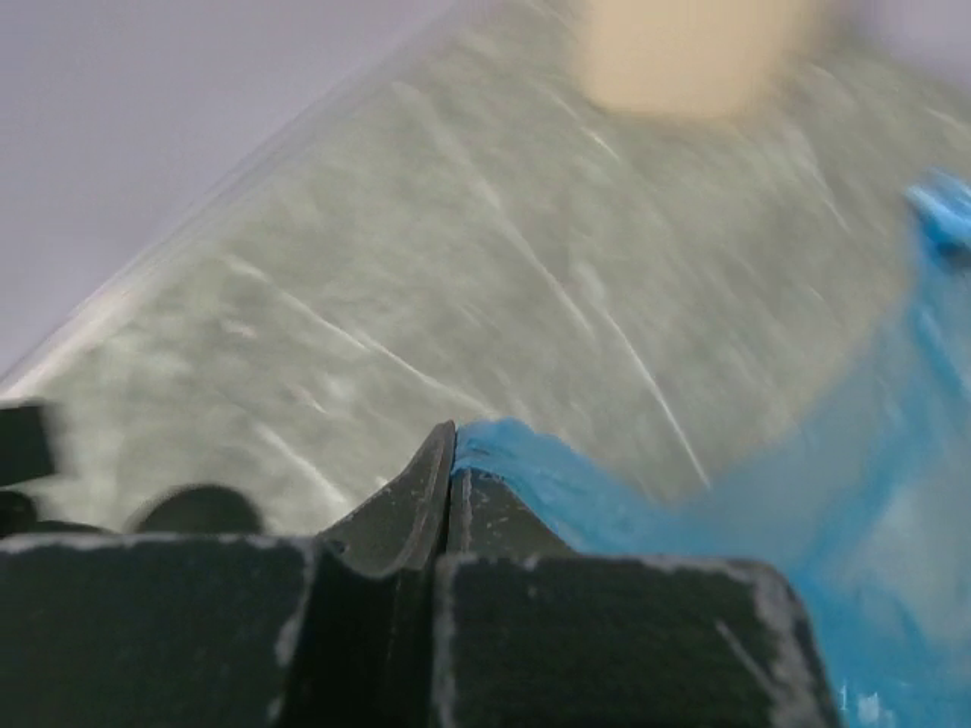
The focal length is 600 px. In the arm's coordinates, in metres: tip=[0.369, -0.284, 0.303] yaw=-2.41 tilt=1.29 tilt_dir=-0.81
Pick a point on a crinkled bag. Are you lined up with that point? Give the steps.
Crinkled bag: at (857, 504)
Going straight down, the gripper lands at: (508, 556)
Offset right in the image: about 0.242 m
Offset up in the image: about 0.036 m
Image right, in the arm's axes = (cos(yaw), sin(yaw)) = (cos(-2.41), sin(-2.41)) = (-0.744, -0.668)
Image up, in the arm's axes = (-sin(yaw), cos(yaw)) = (0.668, -0.744)
Move = offset right * image right + offset up * image up = 0.242 * (-0.744, -0.668) + 0.036 * (0.668, -0.744) = (-0.156, -0.188) m
Target = tip + move = (0.369, -0.284) + (-0.156, -0.188) = (0.213, -0.472) m
Length of the move = sqrt((-0.156)^2 + (-0.188)^2) = 0.244 m
Lined up (within 0.02 m)? 0.244 >= 0.02, so no
